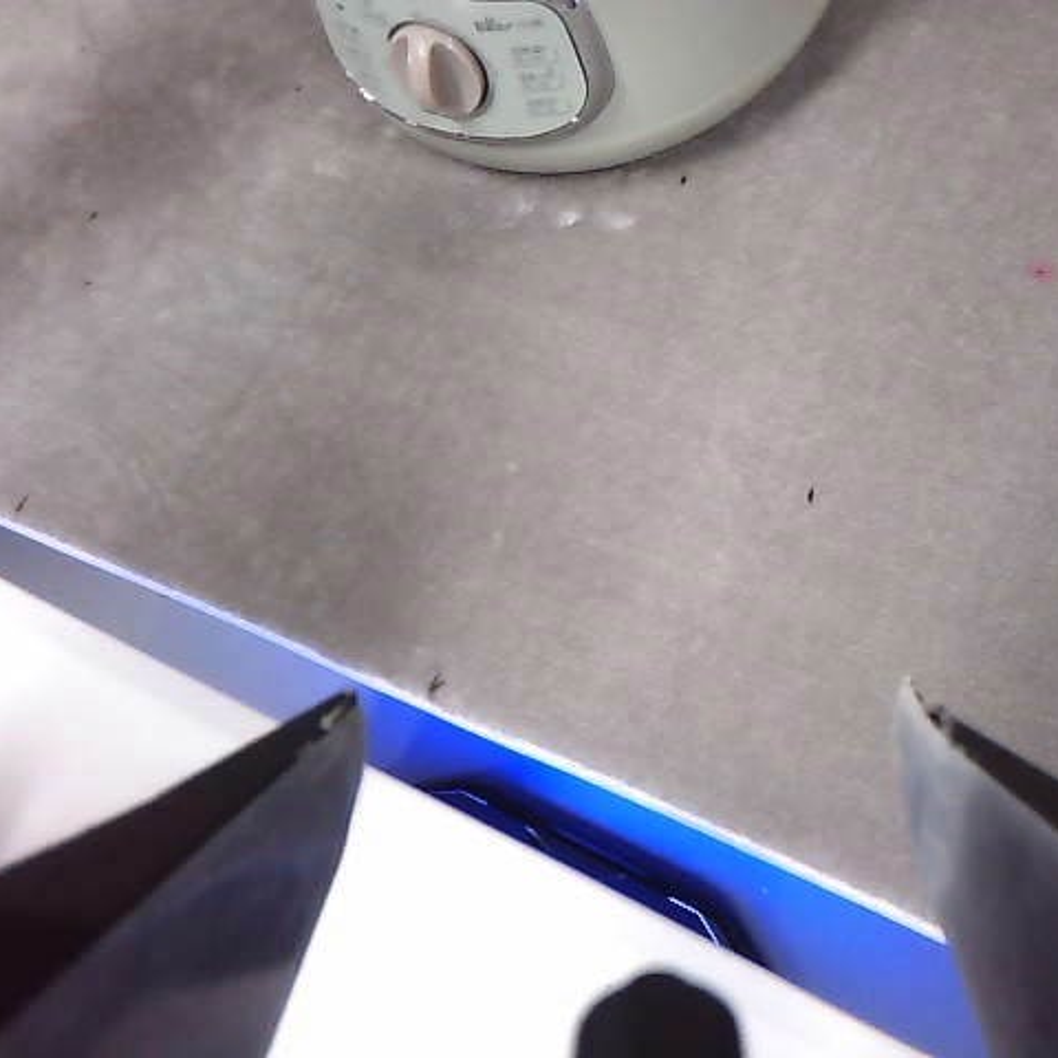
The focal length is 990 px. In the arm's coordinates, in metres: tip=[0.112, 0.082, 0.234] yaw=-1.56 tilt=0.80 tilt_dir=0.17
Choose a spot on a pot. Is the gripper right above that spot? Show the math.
Pot: at (673, 67)
Spot straight below the gripper: (744, 872)
Error right in the picture ≈ -0.014 m
Error up in the picture ≈ 0.293 m
Picture right, in the arm's axes = (cos(yaw), sin(yaw)) = (cos(-1.56), sin(-1.56)) = (0.011, -1.000)
Picture up, in the arm's axes = (-sin(yaw), cos(yaw)) = (1.000, 0.011)
Move = error right × picture right + error up × picture up = -0.014 × (0.011, -1.000) + 0.293 × (1.000, 0.011) = (0.293, 0.017) m
New position = tip + move = (0.112, 0.082) + (0.293, 0.017) = (0.405, 0.099) m
Length of the move = √(0.293² + 0.017²) = 0.293 m
Lined up (within 0.02 m)? 0.293 ≥ 0.02, so no
